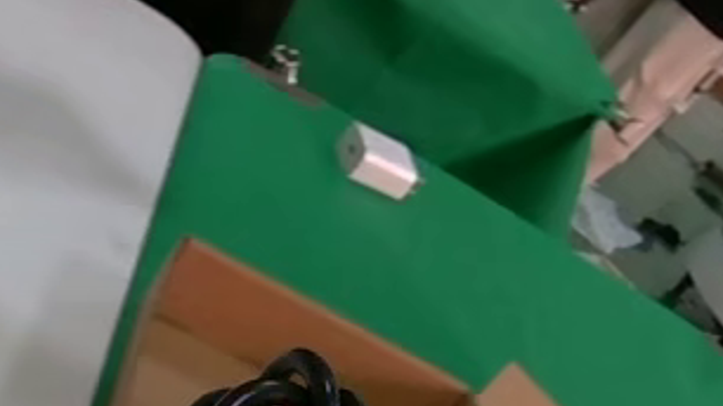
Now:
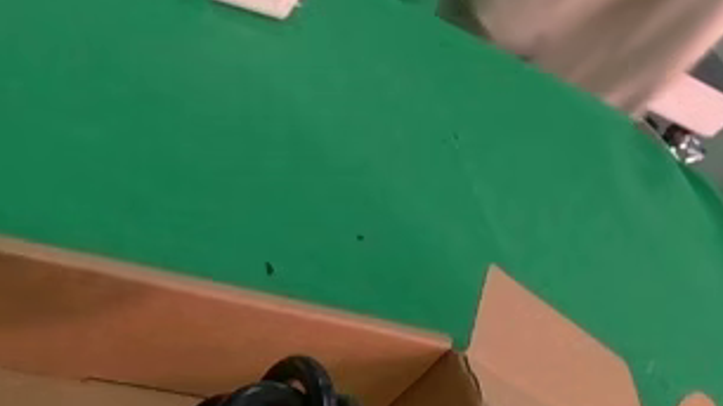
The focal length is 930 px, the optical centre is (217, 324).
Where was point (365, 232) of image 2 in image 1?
[428, 341]
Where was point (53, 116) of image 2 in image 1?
[223, 223]
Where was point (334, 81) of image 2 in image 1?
[429, 246]
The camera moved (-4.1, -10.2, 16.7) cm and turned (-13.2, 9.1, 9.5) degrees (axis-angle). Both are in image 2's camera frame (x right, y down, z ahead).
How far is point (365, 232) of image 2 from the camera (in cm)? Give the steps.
In image 1: (428, 341)
Lens distortion: small
Corrected for the turn = (428, 341) rotated by (13.2, -9.1, -9.5) degrees = (262, 103)
Parallax in y = 103 - 232 = -129 px
Pixels from centre = 103 - 324 = -221 px
Depth = (focal length * move down - pixels from centre * move ahead) / parallax = (930 * (-10.2) - (-221) * 16.7) / (-129) = (-9486 - (-3690.7)) / (-129) = -5795.3 / (-129) = 44.9 cm
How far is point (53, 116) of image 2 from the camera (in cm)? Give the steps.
In image 1: (223, 223)
Lens distortion: small
Corrected for the turn = (223, 223) rotated by (13.2, -9.1, -9.5) degrees = (34, 7)
Parallax in y = 7 - 116 = -109 px
Pixels from centre = 7 - 324 = -317 px
Depth = (focal length * move down - pixels from centre * move ahead) / parallax = (930 * (-10.2) - (-317) * 16.7) / (-109) = (-9486 - (-5293.9)) / (-109) = -4192.1 / (-109) = 38.5 cm
